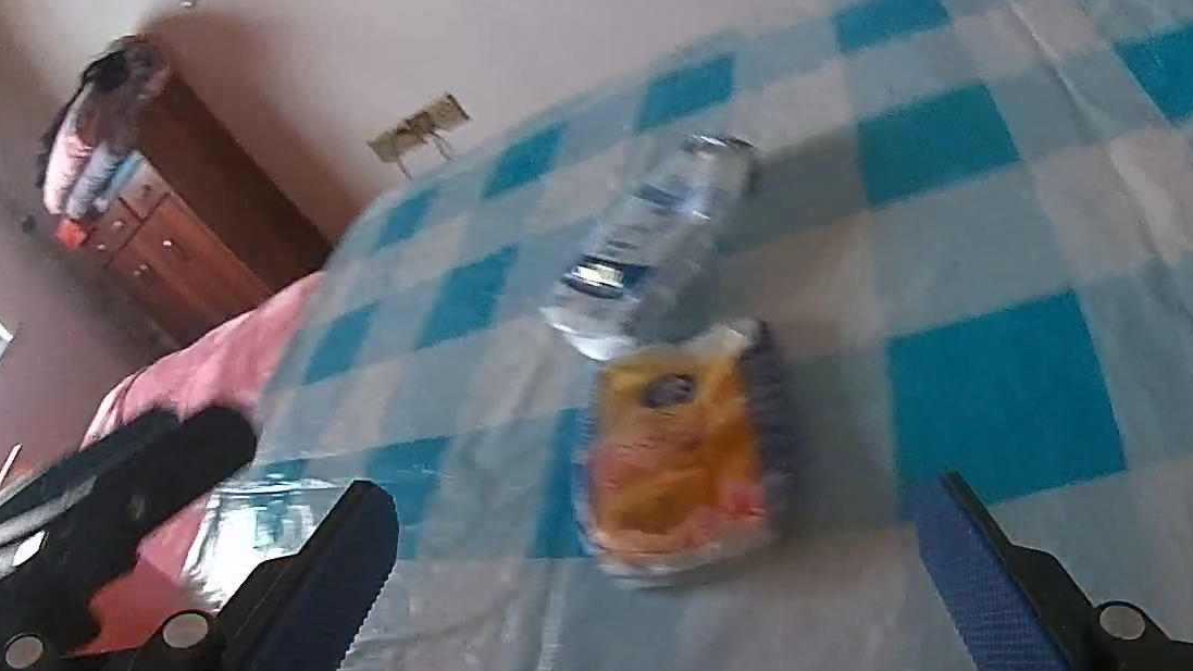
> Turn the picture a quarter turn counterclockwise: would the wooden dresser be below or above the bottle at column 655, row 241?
Below
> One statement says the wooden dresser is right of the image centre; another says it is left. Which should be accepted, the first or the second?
The second
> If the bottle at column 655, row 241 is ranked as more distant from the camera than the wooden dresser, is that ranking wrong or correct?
Wrong
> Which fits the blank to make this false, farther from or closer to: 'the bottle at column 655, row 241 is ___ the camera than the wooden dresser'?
Farther from
